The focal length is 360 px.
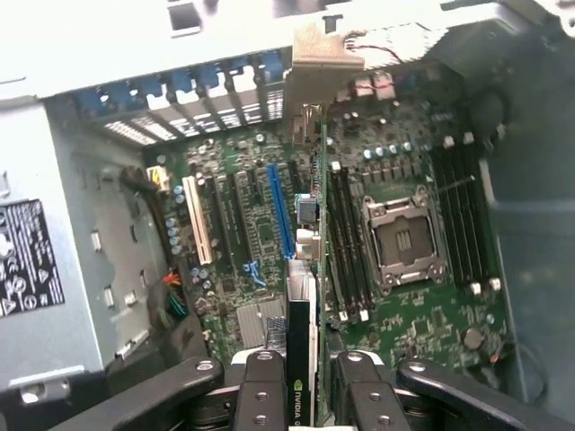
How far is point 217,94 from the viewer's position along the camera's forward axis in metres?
0.248

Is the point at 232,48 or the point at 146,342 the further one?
the point at 146,342

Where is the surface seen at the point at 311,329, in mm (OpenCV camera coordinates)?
(9, 38, 124)

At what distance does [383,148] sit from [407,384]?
0.956ft

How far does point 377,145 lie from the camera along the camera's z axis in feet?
1.165

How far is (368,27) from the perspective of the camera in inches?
8.03

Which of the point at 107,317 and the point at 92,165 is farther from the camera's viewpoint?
the point at 92,165

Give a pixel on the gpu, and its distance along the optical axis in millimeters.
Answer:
[302,351], 122 millimeters

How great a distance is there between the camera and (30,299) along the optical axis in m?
0.207

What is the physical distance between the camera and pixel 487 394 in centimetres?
8.6

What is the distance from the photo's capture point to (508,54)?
0.259 m

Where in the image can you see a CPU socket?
(404, 237)

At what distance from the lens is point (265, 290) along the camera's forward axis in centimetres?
35.5

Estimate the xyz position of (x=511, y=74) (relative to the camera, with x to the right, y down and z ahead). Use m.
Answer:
(0.184, -0.118, 0.286)

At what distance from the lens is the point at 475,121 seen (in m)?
0.344

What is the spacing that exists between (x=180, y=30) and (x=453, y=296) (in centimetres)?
37.7

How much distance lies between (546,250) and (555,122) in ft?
0.348

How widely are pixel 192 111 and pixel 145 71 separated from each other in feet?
0.232

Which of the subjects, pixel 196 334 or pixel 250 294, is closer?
pixel 196 334
